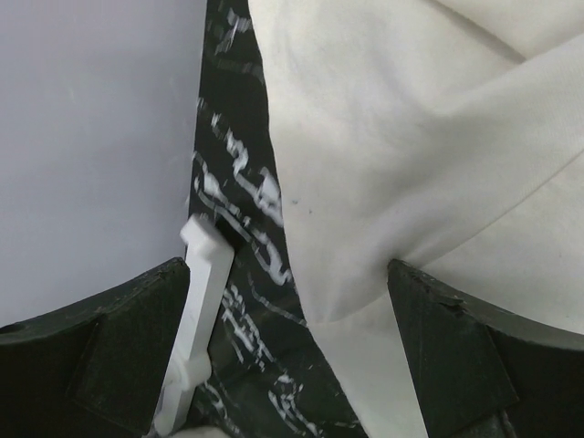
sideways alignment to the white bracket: 5.2 centimeters left
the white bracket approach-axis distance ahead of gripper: 5.0 centimeters
